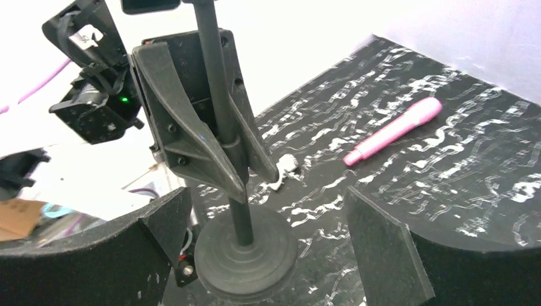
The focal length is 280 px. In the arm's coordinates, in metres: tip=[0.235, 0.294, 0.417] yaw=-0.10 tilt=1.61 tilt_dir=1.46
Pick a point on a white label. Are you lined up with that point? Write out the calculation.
White label: at (79, 37)
Spot straight below the gripper: below the picture
Gap right in the picture ≈ -0.141 m
Gap up in the picture ≈ 0.143 m
Picture right, in the arm's axes = (cos(yaw), sin(yaw)) = (cos(-0.10), sin(-0.10)) = (0.995, -0.100)
Picture up, in the arm's axes = (-sin(yaw), cos(yaw)) = (0.100, 0.995)
Move = gap right × picture right + gap up × picture up = -0.141 × (0.995, -0.100) + 0.143 × (0.100, 0.995) = (-0.126, 0.156) m
Target = tip + move = (0.235, 0.294) + (-0.126, 0.156) = (0.109, 0.450) m
Distance to move = √((-0.126)² + 0.156²) = 0.201 m
Lined up (within 0.02 m)? 0.201 ≥ 0.02, so no
